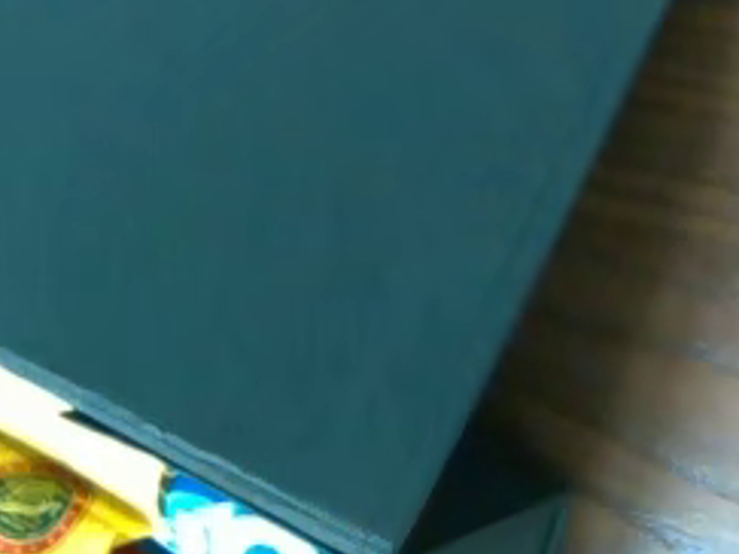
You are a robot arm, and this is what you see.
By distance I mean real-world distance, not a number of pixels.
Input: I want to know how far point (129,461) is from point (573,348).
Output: I get 10.6 centimeters.
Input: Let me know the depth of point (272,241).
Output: 19.1 centimeters from the camera.
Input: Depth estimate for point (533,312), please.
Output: It's roughly 22.9 centimeters from the lens.
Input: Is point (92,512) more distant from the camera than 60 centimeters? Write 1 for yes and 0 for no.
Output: 0
